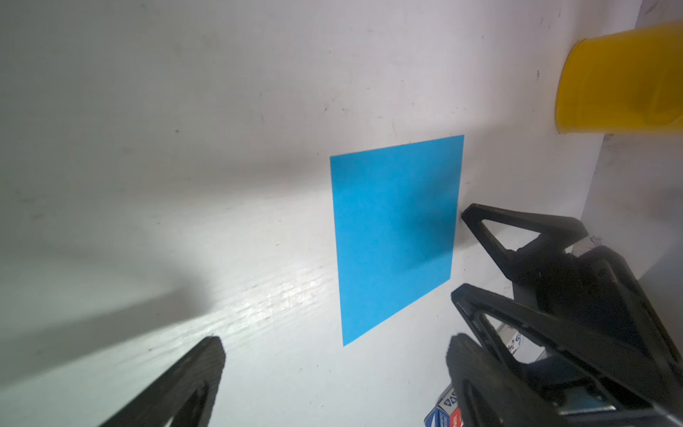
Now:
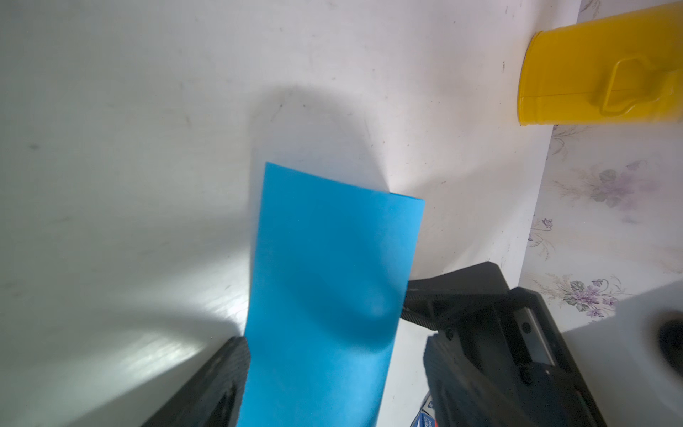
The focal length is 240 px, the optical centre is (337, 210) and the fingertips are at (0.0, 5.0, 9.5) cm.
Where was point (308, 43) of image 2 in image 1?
[349, 63]
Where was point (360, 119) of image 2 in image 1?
[389, 121]
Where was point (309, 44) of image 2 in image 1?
[350, 63]
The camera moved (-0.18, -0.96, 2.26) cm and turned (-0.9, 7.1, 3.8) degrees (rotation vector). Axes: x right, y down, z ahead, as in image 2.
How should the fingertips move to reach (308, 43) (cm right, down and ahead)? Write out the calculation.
Same point in image 1: (349, 63)
Lens distortion: small, but non-square pixels can throw off triangulation
Depth by eye: about 8.2 cm
Right of the camera: about -1.0 cm
Down from the camera: about -5.4 cm
From the fingertips = (right, down, depth) - fingertips = (-1.0, -5.4, 8.2) - (0.0, 5.0, 9.5) = (-1.0, -10.4, -1.3) cm
Between the fingers? no
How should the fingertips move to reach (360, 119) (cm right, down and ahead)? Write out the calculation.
Same point in image 1: (389, 121)
Lens distortion: small
With the camera's turn undone = (389, 121) rotated by (0.9, -7.1, -3.8) degrees = (353, 116)
Shift in x = 353 - 360 = -7 px, too small to triangulate
Depth by eye: about 10.5 cm
Right of the camera: about 1.0 cm
Down from the camera: about -3.8 cm
From the fingertips = (right, down, depth) - fingertips = (1.0, -3.8, 10.5) - (0.0, 5.0, 9.5) = (1.0, -8.8, 1.0) cm
Between the fingers? no
